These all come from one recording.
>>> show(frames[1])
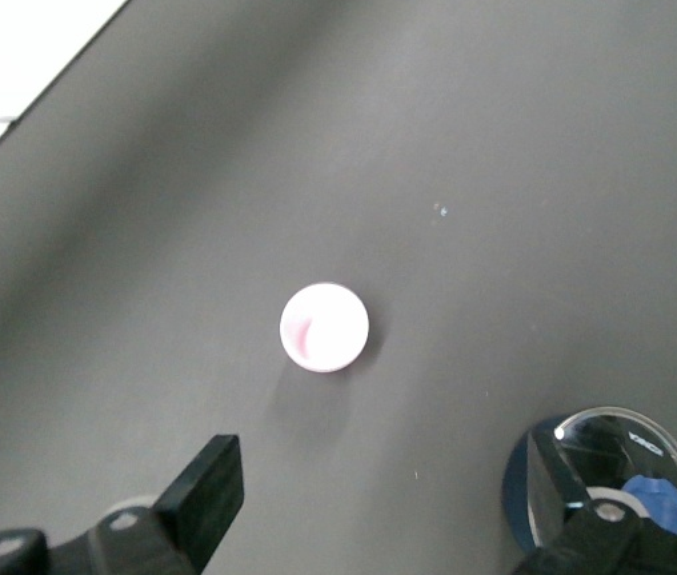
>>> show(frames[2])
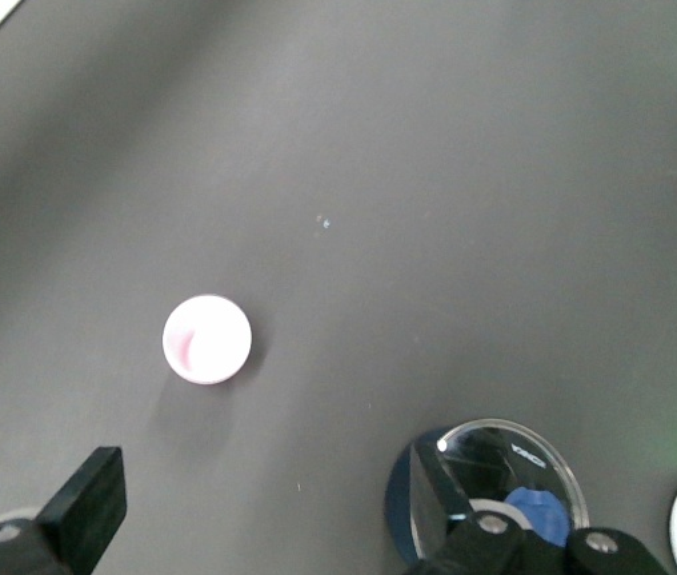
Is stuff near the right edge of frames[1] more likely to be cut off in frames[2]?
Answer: no
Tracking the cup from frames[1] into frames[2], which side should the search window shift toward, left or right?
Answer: left
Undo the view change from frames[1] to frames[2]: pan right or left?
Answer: left
